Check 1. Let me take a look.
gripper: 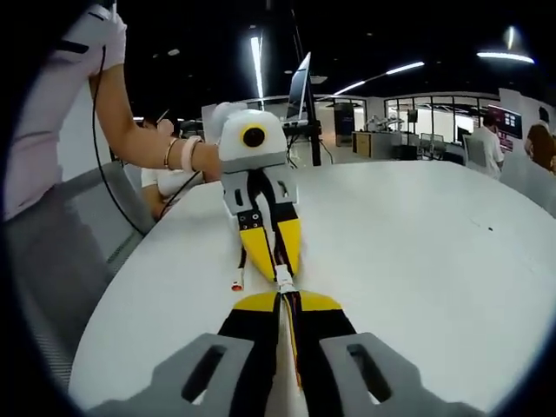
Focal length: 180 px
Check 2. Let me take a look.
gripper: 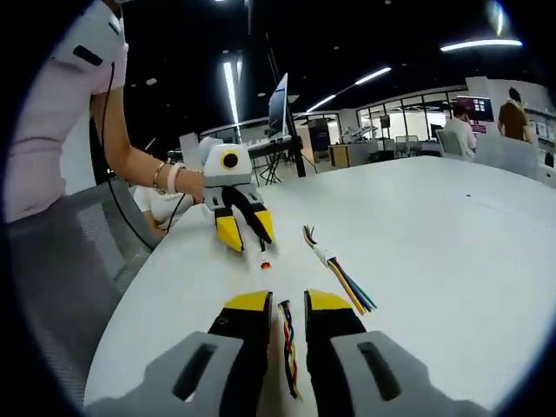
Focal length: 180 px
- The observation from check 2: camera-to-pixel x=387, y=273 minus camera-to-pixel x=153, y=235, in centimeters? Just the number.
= -17.8
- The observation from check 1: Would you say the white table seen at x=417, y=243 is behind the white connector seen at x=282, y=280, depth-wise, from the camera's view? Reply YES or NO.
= YES
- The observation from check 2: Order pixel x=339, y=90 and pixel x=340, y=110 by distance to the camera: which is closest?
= pixel x=339, y=90
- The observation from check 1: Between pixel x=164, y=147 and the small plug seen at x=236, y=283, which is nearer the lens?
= small plug seen at x=236, y=283
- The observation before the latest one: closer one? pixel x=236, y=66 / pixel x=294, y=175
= pixel x=294, y=175
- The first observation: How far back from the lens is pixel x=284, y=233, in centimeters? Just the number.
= 16.0
